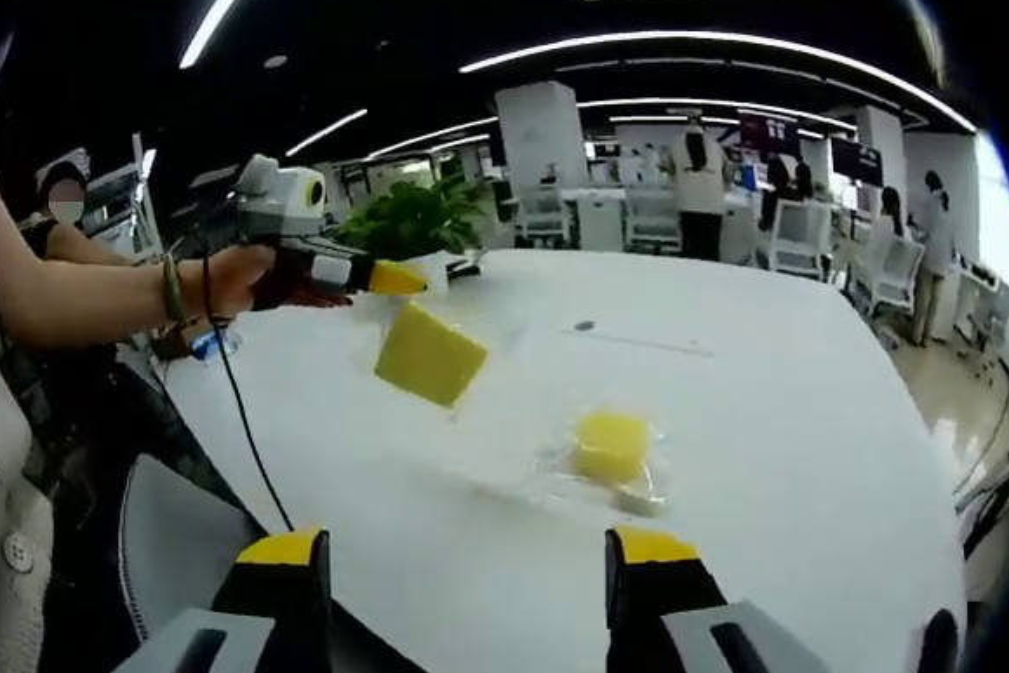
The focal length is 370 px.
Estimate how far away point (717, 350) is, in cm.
51.7
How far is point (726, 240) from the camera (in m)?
2.287
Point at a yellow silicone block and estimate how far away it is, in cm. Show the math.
Position in the image: (427, 360)
Endpoints: (387, 334), (467, 384)
Span in the image = √((467 - 387)² + (384 - 334)²) = 94 px
Physical span ≈ 8.5 cm
Distance = focal length · physical span / span in the image = 370 · 8.5 / 94 = 33.5 cm
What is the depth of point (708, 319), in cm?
61.5
